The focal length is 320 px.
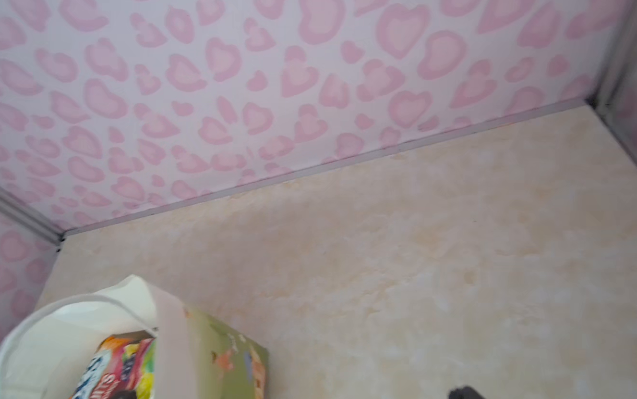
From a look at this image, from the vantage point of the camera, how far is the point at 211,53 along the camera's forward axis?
0.50m

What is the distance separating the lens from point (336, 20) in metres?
0.48

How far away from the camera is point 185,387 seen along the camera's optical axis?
228 mm

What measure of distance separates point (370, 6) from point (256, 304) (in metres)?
0.44

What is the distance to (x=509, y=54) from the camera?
0.53m

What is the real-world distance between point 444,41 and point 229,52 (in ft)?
1.06

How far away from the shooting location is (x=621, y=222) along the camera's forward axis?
0.44 meters

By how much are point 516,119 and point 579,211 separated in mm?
189

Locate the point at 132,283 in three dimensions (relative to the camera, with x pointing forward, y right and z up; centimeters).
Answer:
(25.4, -15.7, -6.6)

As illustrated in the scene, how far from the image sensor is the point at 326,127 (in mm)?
611

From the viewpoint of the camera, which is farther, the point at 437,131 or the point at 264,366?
the point at 437,131

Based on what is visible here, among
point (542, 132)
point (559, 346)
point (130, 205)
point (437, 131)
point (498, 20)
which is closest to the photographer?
point (559, 346)

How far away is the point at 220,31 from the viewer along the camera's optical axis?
1.572ft

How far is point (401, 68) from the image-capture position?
0.54 metres

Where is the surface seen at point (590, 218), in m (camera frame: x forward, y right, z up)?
(0.455, 0.354, -0.025)

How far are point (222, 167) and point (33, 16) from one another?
35.5 centimetres

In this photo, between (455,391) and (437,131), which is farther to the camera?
(437,131)

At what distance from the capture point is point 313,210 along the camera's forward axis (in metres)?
0.59

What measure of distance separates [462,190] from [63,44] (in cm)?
65.0

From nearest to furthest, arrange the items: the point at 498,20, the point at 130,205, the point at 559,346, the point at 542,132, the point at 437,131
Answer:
the point at 559,346 < the point at 498,20 < the point at 542,132 < the point at 437,131 < the point at 130,205

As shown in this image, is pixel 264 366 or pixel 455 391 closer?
pixel 455 391

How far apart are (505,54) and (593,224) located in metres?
0.26

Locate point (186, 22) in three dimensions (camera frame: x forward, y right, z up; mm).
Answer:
(468, -193, 238)
